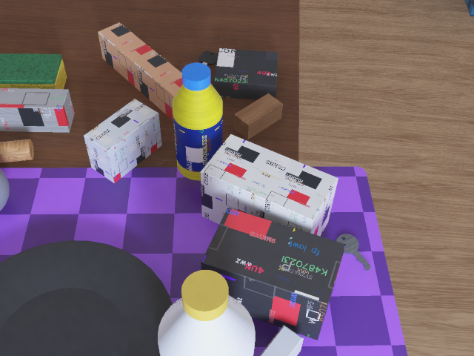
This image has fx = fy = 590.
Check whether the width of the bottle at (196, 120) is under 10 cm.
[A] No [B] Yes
B
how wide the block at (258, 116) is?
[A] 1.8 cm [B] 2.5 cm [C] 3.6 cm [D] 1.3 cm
C
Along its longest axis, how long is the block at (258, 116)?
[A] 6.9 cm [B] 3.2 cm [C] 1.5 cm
A
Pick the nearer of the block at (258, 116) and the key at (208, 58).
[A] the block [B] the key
A
